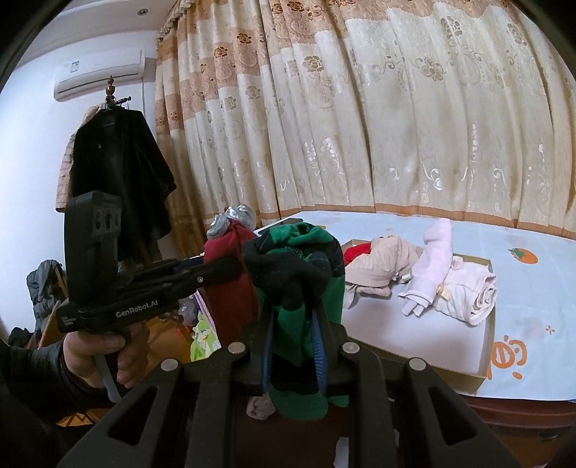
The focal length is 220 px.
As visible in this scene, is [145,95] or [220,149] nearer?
[220,149]

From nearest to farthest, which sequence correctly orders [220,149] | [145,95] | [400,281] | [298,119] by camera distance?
[400,281] < [298,119] < [220,149] < [145,95]

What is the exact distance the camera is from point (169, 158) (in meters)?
1.39

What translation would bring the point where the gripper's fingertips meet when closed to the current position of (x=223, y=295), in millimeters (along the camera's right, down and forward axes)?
(-62, 6, 62)

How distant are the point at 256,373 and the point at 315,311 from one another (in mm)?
42

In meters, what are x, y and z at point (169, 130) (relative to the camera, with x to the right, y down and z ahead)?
(-0.904, -0.883, 1.303)

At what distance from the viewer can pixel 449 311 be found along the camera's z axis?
22.4 cm

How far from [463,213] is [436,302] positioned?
46.8 cm

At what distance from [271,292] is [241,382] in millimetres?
44

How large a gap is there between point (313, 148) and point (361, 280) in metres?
0.63

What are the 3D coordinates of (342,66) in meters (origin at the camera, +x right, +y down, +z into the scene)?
(0.171, -0.602, 0.535)

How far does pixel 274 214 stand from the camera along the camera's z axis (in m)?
1.01

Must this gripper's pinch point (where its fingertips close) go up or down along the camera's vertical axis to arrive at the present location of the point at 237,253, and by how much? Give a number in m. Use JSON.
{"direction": "up", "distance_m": 0.032}

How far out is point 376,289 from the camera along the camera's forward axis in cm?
29.2

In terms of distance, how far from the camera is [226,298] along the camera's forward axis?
0.19m

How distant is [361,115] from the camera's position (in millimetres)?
620

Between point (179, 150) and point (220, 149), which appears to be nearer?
point (220, 149)

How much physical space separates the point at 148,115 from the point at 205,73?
0.79 metres

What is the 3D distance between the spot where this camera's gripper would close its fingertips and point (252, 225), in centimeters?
9.2

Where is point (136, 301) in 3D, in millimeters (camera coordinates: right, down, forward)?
(-101, 35, 117)

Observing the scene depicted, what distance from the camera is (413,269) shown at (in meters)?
0.27

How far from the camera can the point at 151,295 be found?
12.4cm

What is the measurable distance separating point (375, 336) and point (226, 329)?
176mm

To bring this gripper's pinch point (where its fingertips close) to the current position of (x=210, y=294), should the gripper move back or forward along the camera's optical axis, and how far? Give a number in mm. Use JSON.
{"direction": "forward", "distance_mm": 61}

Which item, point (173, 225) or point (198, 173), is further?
point (173, 225)

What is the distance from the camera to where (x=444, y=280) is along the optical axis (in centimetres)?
23.0

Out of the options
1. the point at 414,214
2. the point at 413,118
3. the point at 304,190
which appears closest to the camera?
the point at 413,118
